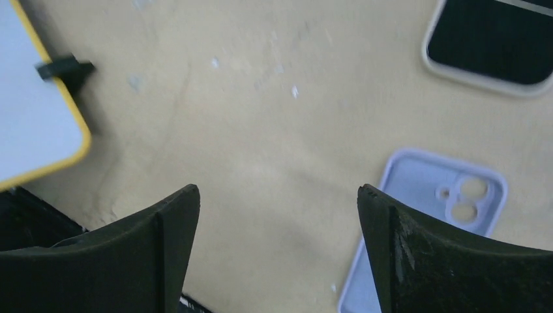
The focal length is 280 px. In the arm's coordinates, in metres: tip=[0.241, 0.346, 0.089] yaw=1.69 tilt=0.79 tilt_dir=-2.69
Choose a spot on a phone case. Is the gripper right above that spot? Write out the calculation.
Phone case: pixel (417, 189)
Going straight down, the gripper lands at: (311, 165)
Error right in the picture: about 0.078 m
Error up in the picture: about -0.014 m
Picture right, in the arm's axes = (cos(yaw), sin(yaw)) = (cos(1.69), sin(1.69)) = (-0.119, 0.993)
Picture up, in the arm's axes = (-sin(yaw), cos(yaw)) = (-0.993, -0.119)
Move = error right * picture right + error up * picture up = 0.078 * (-0.119, 0.993) + (-0.014) * (-0.993, -0.119) = (0.005, 0.079) m
Goal = tip + move = (0.241, 0.346) + (0.005, 0.079) = (0.246, 0.425) m
Length of the move = sqrt(0.005^2 + 0.079^2) = 0.079 m
Lined up (within 0.02 m)? 0.079 >= 0.02, so no
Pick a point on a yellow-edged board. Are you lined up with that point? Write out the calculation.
Yellow-edged board: pixel (32, 117)
Going straight down, the gripper lands at: (311, 165)
Error right in the picture: about -0.227 m
Error up in the picture: about 0.037 m
Picture right, in the arm's axes = (cos(yaw), sin(yaw)) = (cos(1.69), sin(1.69)) = (-0.119, 0.993)
Picture up, in the arm's axes = (-sin(yaw), cos(yaw)) = (-0.993, -0.119)
Move = error right * picture right + error up * picture up = -0.227 * (-0.119, 0.993) + 0.037 * (-0.993, -0.119) = (-0.010, -0.230) m
Goal = tip + move = (0.241, 0.346) + (-0.010, -0.230) = (0.231, 0.116) m
Length of the move = sqrt((-0.010)^2 + (-0.230)^2) = 0.230 m
Lined up (within 0.02 m)? 0.230 >= 0.02, so no
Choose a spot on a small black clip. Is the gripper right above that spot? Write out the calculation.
Small black clip: pixel (65, 69)
Going straight down, the gripper lands at: (311, 165)
Error right in the picture: about -0.210 m
Error up in the picture: about 0.079 m
Picture right, in the arm's axes = (cos(yaw), sin(yaw)) = (cos(1.69), sin(1.69)) = (-0.119, 0.993)
Picture up, in the arm's axes = (-sin(yaw), cos(yaw)) = (-0.993, -0.119)
Move = error right * picture right + error up * picture up = -0.210 * (-0.119, 0.993) + 0.079 * (-0.993, -0.119) = (-0.053, -0.218) m
Goal = tip + move = (0.241, 0.346) + (-0.053, -0.218) = (0.188, 0.128) m
Length of the move = sqrt((-0.053)^2 + (-0.218)^2) = 0.224 m
Lined up (within 0.02 m)? 0.224 >= 0.02, so no
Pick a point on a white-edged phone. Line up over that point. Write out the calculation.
White-edged phone: pixel (496, 45)
Going straight down, the gripper lands at: (311, 165)
Error right in the picture: about 0.112 m
Error up in the picture: about 0.079 m
Picture right, in the arm's axes = (cos(yaw), sin(yaw)) = (cos(1.69), sin(1.69)) = (-0.119, 0.993)
Picture up, in the arm's axes = (-sin(yaw), cos(yaw)) = (-0.993, -0.119)
Move = error right * picture right + error up * picture up = 0.112 * (-0.119, 0.993) + 0.079 * (-0.993, -0.119) = (-0.092, 0.102) m
Goal = tip + move = (0.241, 0.346) + (-0.092, 0.102) = (0.149, 0.448) m
Length of the move = sqrt((-0.092)^2 + 0.102^2) = 0.137 m
Lined up before the move (within 0.02 m)? 0.137 >= 0.02, so no
